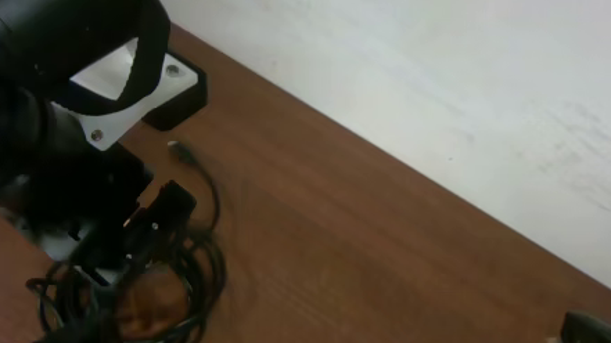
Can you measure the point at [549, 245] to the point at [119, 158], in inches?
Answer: Roughly 21.2 in.
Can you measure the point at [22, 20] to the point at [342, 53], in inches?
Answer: Roughly 16.3 in.
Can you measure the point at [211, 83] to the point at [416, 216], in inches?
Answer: Roughly 12.8 in.
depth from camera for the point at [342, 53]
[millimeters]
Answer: Roughly 533 mm.
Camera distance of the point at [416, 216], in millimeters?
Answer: Roughly 565 mm.
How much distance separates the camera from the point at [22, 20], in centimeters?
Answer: Roughly 15.3 cm.
